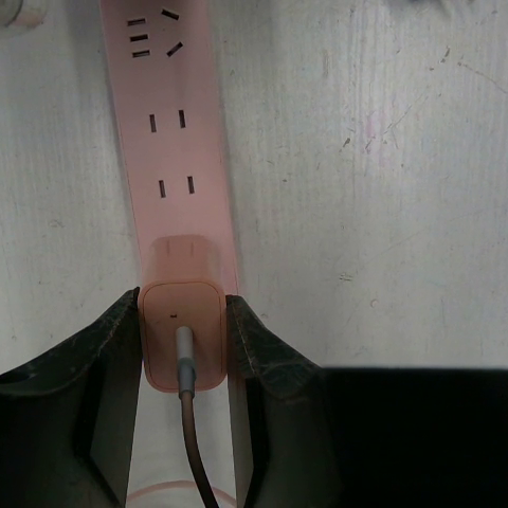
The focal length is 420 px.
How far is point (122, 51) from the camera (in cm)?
17.3
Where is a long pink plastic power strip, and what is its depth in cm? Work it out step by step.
Pixel: (159, 42)
Edges: (132, 197), (226, 185)
Size in pixels = √((226 − 132)² + (197 − 185)²) = 95 px
Physical size ≈ 4.2 cm
Distance = focal length × physical size ÷ size in pixels = 420 × 4.2 ÷ 95 = 18.6 cm
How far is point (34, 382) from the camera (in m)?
0.072
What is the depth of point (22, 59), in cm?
20.4
